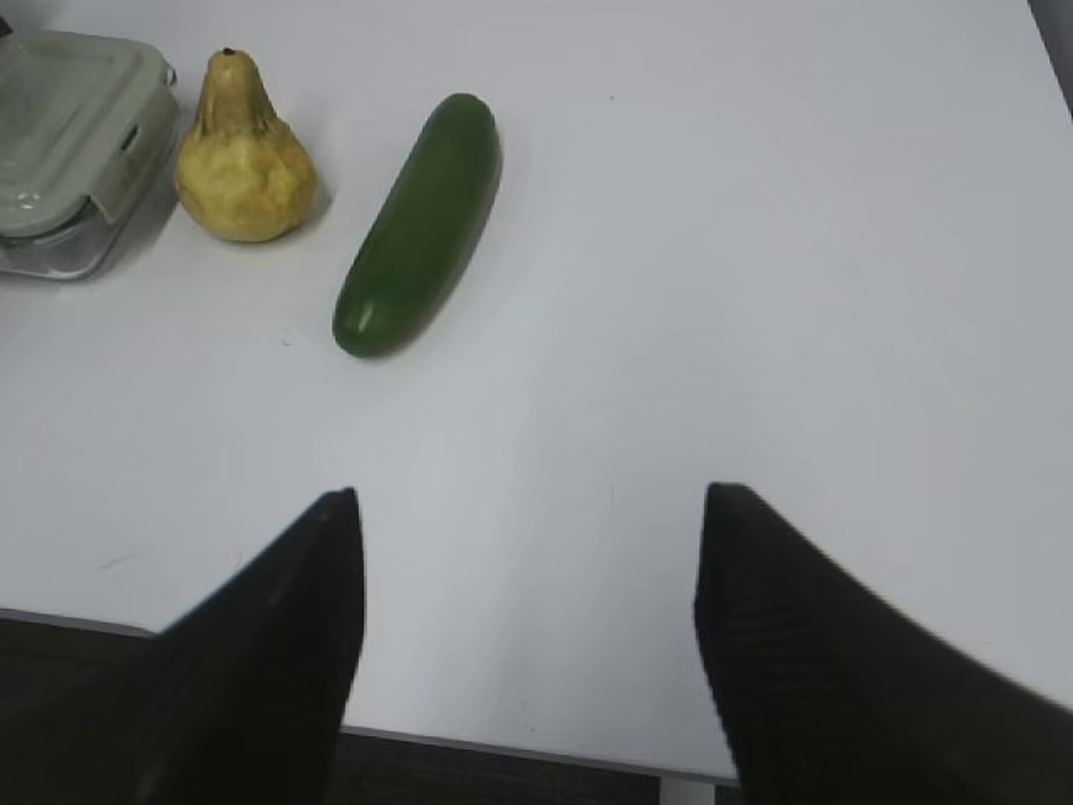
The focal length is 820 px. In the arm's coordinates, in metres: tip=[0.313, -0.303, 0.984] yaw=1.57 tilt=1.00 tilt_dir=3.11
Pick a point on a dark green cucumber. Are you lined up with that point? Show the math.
Dark green cucumber: at (426, 230)
Going straight down, the gripper lands at: (497, 759)
Error right in the picture ≈ -0.038 m
Error up in the picture ≈ 0.234 m
Picture right, in the arm's axes = (cos(yaw), sin(yaw)) = (cos(1.57), sin(1.57)) = (0.001, 1.000)
Picture up, in the arm's axes = (-sin(yaw), cos(yaw)) = (-1.000, 0.001)
Move = error right × picture right + error up × picture up = -0.038 × (0.001, 1.000) + 0.234 × (-1.000, 0.001) = (-0.234, -0.038) m
Goal = tip + move = (0.313, -0.303) + (-0.234, -0.038) = (0.079, -0.341) m
Distance to move = √((-0.234)² + (-0.038)²) = 0.237 m
Lined up (within 0.02 m)? 0.237 ≥ 0.02, so no
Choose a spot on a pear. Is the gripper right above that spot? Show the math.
Pear: at (243, 168)
Going straight down, the gripper lands at: (497, 759)
Error right in the picture ≈ -0.126 m
Error up in the picture ≈ 0.257 m
Picture right, in the arm's axes = (cos(yaw), sin(yaw)) = (cos(1.57), sin(1.57)) = (0.001, 1.000)
Picture up, in the arm's axes = (-sin(yaw), cos(yaw)) = (-1.000, 0.001)
Move = error right × picture right + error up × picture up = -0.126 × (0.001, 1.000) + 0.257 × (-1.000, 0.001) = (-0.257, -0.126) m
Goal = tip + move = (0.313, -0.303) + (-0.257, -0.126) = (0.056, -0.429) m
Distance to move = √((-0.257)² + (-0.126)²) = 0.286 m
Lined up (within 0.02 m)? 0.286 ≥ 0.02, so no
